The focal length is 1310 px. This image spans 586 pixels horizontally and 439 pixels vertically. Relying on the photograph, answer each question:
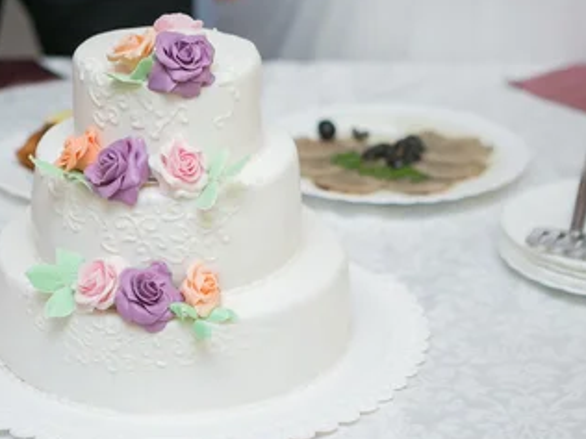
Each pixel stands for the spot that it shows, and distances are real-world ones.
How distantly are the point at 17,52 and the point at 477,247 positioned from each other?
2.25 metres

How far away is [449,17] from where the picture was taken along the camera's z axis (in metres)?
2.56

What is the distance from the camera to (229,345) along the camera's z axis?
107cm

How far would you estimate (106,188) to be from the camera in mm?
1048

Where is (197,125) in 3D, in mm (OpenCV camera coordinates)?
(-79, -78, 1077)

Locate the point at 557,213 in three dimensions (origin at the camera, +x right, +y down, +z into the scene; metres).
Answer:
(0.29, -0.01, 1.44)

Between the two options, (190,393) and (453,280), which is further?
(453,280)

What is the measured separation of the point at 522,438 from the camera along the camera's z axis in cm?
107

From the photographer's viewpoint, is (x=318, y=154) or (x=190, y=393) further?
(x=318, y=154)

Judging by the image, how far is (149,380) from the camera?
1.07 m

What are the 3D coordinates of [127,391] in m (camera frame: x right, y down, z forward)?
(-0.14, 0.14, 1.07)

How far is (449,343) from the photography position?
1.22m

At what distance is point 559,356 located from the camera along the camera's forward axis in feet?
3.95

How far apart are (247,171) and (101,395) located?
8.8 inches

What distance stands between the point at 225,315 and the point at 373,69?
1005mm

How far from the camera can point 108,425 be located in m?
1.06

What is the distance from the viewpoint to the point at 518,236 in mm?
1373

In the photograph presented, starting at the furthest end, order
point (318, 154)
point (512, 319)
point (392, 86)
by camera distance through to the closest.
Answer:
point (392, 86) → point (318, 154) → point (512, 319)

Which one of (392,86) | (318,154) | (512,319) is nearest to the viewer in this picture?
(512,319)

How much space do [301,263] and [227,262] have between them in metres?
0.09

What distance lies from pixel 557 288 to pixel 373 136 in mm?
455

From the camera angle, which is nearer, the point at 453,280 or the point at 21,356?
the point at 21,356

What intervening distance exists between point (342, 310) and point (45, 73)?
0.93m
